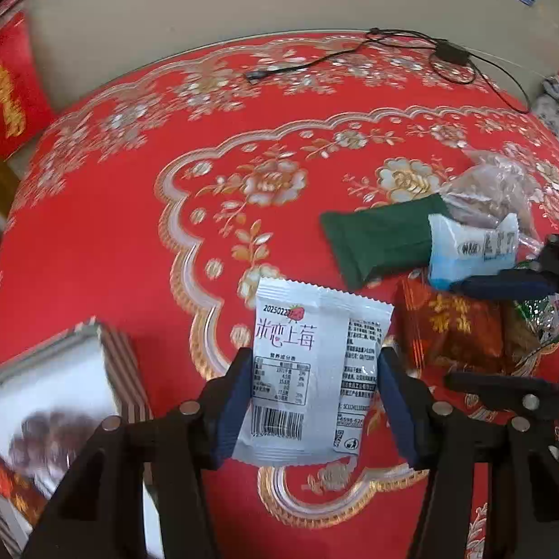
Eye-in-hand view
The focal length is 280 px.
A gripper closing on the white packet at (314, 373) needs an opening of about 0.051 meters.
